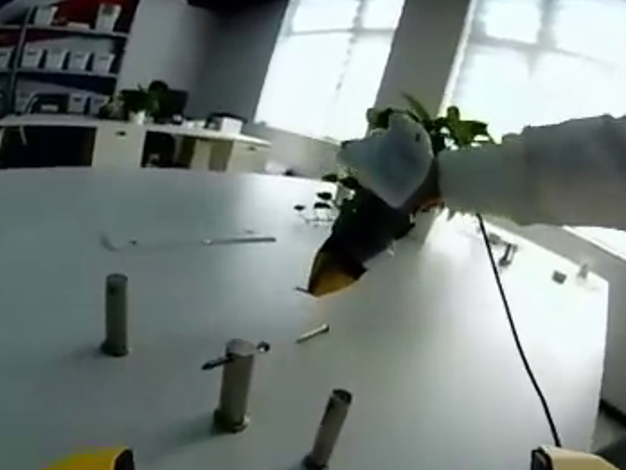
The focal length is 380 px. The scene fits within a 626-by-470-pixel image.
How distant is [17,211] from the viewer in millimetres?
504

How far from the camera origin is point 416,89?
110.32 inches

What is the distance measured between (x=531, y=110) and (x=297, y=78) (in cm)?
254.9

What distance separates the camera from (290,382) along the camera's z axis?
303mm

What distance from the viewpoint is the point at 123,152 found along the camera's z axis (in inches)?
103.33

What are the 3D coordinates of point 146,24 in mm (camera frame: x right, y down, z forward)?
(-2323, -3049, 4440)

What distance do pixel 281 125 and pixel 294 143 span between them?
0.395m

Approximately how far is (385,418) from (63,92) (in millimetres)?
5396

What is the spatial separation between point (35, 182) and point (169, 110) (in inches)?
122.51

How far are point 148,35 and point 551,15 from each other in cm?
484.6

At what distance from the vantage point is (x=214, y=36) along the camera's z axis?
17.023ft

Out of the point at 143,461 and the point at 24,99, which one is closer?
the point at 143,461

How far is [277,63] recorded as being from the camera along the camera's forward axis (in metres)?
4.243

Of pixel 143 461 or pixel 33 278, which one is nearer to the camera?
pixel 143 461

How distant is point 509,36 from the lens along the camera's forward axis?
90.59 inches

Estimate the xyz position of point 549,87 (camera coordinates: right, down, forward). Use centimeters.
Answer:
(159.4, -107.9, 212.9)

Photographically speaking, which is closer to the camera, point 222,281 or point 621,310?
point 222,281

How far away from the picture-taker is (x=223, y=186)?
3.282ft

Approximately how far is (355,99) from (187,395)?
137.26 inches

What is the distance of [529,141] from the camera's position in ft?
0.969

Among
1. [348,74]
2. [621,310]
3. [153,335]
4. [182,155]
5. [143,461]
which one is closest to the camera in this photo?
[143,461]

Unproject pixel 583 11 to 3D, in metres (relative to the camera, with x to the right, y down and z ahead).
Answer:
(1.870, -1.692, 1.861)

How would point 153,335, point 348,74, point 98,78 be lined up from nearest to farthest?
point 153,335, point 348,74, point 98,78
